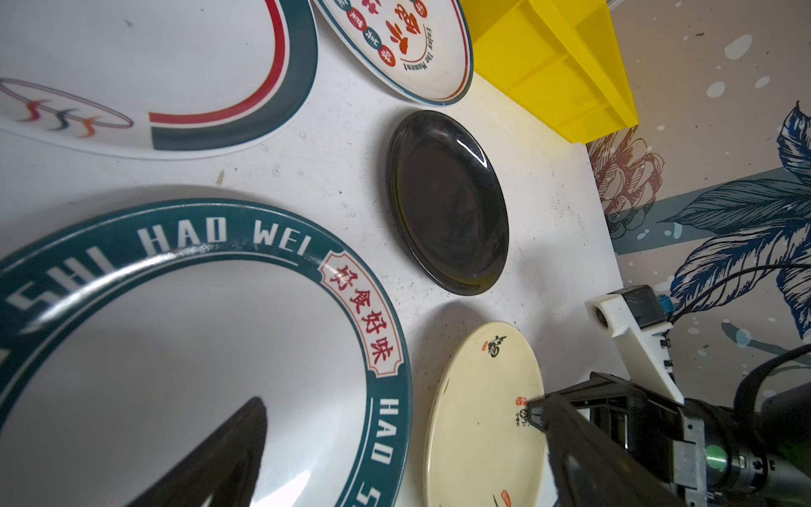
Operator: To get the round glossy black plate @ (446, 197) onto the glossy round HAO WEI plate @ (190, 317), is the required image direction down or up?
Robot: Down
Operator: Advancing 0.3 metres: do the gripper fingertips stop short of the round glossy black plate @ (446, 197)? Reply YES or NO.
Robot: NO
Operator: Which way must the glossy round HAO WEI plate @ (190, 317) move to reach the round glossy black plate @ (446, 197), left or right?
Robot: Right
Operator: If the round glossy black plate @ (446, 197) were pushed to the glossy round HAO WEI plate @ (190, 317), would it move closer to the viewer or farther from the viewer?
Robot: Closer
